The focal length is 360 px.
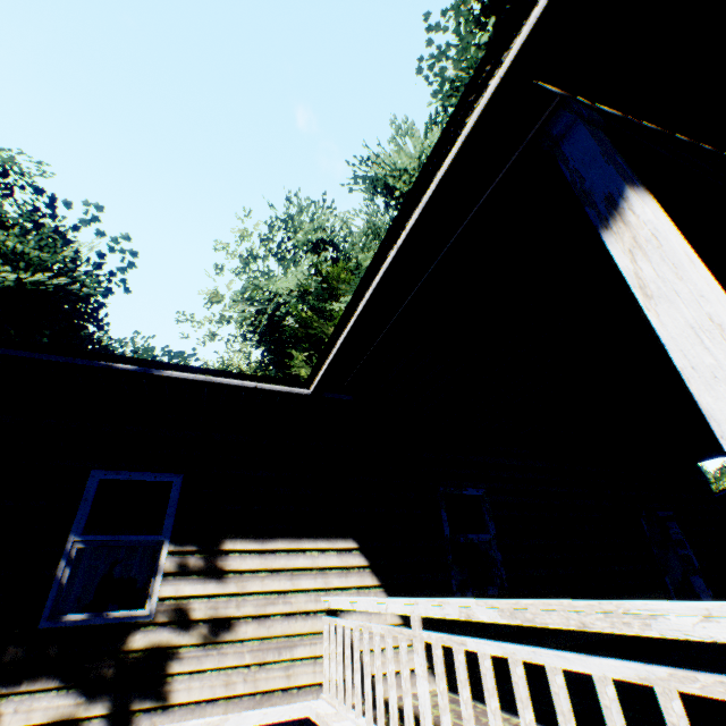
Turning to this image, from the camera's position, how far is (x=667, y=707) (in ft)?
4.24

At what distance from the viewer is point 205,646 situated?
161 inches

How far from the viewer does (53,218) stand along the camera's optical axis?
1244 inches

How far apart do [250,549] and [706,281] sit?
5124mm

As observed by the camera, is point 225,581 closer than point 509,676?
Yes

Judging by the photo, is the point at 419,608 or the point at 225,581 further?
the point at 225,581

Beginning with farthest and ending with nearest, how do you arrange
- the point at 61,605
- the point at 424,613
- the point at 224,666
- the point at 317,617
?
1. the point at 61,605
2. the point at 317,617
3. the point at 224,666
4. the point at 424,613

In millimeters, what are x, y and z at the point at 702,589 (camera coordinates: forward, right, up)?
(7438, 6961, -4637)

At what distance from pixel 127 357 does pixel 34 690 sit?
328 cm

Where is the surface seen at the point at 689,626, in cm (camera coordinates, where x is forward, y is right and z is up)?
(126, 113, -91)

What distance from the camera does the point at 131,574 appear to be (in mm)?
11773

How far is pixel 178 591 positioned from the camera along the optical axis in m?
4.23

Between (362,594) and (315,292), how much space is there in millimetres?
14138

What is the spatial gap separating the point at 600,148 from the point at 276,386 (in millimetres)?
3911

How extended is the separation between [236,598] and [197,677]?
2.53 feet

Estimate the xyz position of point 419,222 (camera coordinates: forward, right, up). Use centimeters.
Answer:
(258, 40, 100)

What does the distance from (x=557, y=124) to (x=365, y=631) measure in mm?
4394

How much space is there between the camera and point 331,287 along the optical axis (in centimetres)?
1825

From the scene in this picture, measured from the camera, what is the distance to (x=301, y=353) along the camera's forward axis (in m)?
18.2

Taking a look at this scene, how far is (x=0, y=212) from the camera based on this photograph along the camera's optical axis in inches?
1045

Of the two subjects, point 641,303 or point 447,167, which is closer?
point 641,303

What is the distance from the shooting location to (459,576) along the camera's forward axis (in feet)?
52.0

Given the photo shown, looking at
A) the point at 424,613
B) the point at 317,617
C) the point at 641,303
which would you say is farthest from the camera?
the point at 317,617
